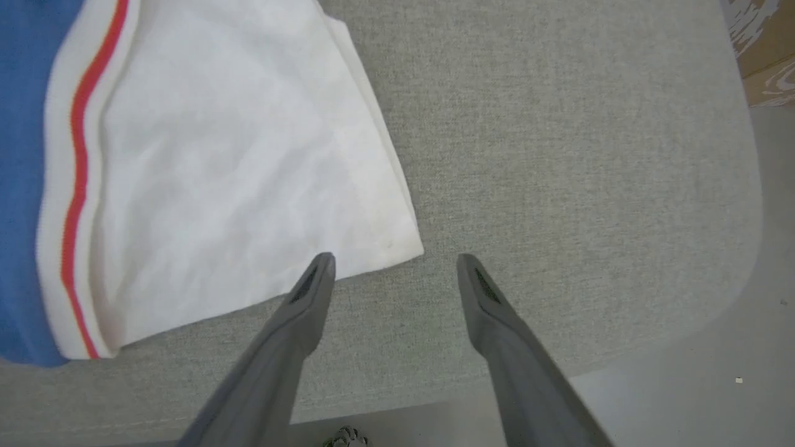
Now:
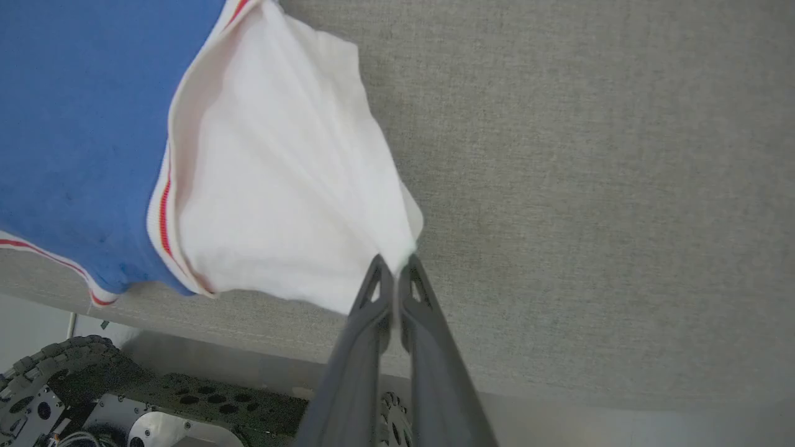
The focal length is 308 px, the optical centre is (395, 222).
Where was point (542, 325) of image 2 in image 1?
hidden
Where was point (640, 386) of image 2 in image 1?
[606, 346]
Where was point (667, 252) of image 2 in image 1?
[605, 204]
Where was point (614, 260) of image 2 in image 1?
[560, 221]
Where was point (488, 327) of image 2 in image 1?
[450, 327]
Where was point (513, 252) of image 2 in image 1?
[461, 233]
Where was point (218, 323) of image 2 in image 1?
[81, 420]
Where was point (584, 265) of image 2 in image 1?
[533, 233]
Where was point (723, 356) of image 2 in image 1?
[668, 294]
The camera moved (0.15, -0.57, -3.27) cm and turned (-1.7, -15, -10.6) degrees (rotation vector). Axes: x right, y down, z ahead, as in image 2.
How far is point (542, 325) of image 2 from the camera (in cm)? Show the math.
Match in image 1: hidden, so can't triangulate
Depth by eye ≈ 15.9 cm
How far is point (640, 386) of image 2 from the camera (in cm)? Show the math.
Match in image 1: (606, 346)
Lens distortion: too large to triangulate
Depth by eye ≈ 15.9 cm
